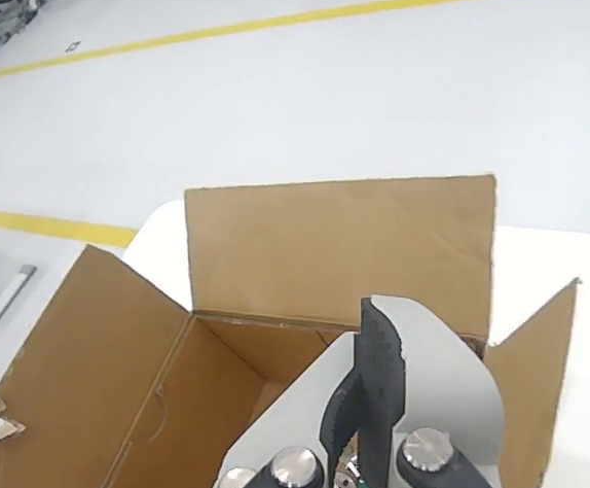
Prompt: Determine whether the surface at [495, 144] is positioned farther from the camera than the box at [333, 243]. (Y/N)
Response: Y

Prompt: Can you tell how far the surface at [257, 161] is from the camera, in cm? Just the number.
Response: 209.6

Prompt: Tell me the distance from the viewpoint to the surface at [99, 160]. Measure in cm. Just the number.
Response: 269.6

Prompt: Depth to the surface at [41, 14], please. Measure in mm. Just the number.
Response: 5098

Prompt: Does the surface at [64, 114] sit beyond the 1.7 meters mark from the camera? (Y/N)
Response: Y

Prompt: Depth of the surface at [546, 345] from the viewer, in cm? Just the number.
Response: 23.8

